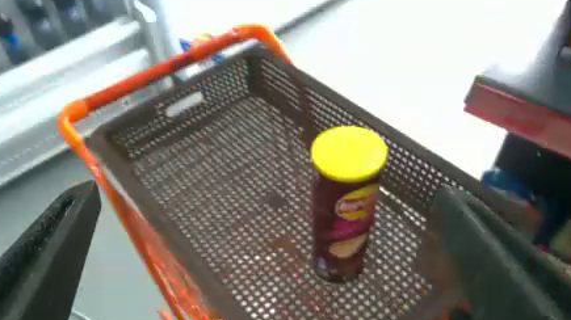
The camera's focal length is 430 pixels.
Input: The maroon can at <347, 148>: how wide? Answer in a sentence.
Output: To fit around the maroon can at <347, 148>, the fingers should spread 6 cm.
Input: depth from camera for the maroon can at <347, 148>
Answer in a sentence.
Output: The distance from the camera to the maroon can at <347, 148> is 42 cm.
